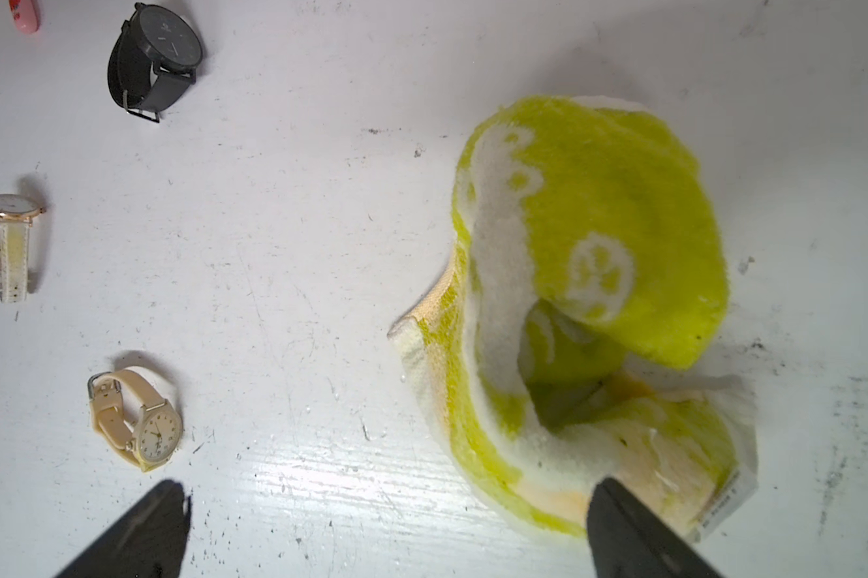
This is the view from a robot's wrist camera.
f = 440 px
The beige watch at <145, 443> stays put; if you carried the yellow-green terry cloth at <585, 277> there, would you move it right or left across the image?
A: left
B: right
A: left

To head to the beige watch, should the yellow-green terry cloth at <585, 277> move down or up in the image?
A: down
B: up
A: down

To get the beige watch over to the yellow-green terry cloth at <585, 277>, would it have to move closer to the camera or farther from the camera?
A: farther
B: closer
B: closer

